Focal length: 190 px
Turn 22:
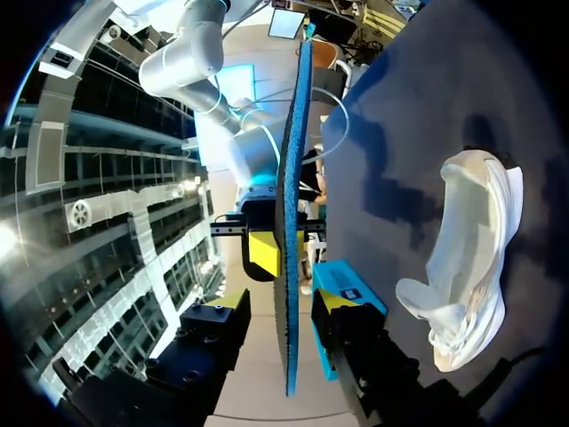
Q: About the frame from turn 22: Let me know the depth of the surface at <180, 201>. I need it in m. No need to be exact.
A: around 6.6 m
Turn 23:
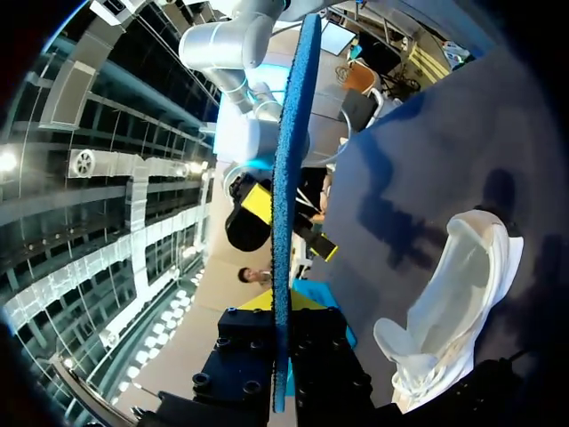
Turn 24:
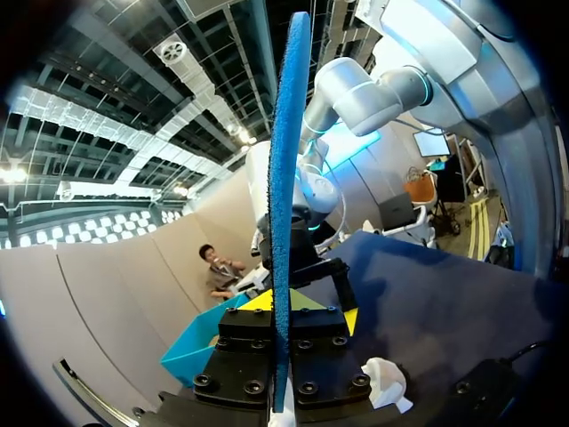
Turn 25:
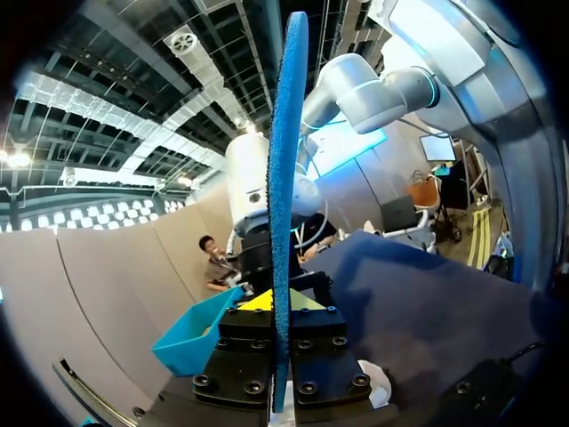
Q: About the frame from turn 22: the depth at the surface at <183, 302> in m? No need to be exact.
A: around 6.0 m
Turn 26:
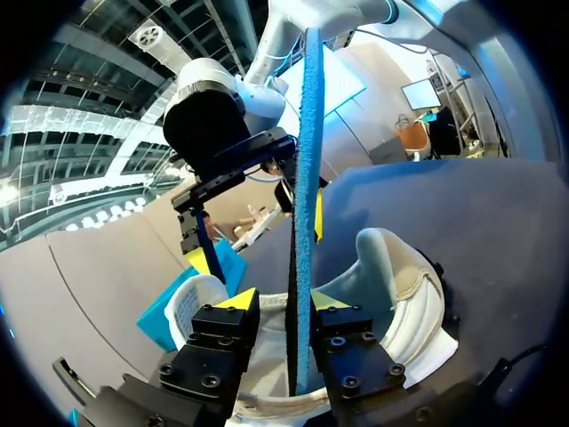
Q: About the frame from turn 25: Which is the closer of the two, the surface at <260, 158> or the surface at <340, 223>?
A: the surface at <260, 158>
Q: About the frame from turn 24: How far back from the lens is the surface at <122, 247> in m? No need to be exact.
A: around 1.5 m
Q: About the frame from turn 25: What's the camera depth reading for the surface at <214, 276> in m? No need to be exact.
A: around 2.3 m
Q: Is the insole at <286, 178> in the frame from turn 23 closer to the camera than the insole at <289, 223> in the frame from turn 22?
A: yes
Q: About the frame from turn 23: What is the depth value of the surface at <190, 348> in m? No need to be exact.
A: around 1.5 m
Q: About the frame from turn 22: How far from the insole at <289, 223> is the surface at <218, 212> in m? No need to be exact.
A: around 2.4 m
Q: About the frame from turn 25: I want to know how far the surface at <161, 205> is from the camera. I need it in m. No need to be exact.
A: around 6.5 m
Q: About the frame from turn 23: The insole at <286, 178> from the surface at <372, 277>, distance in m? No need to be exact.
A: around 0.4 m
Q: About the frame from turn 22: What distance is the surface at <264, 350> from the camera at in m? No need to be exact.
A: around 1.7 m
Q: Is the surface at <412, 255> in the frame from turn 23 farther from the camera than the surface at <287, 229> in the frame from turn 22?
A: yes
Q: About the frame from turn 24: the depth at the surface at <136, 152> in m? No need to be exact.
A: around 4.0 m
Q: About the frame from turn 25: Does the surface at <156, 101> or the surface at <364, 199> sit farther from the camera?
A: the surface at <156, 101>
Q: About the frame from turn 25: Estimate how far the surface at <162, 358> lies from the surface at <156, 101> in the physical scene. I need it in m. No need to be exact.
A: around 5.5 m
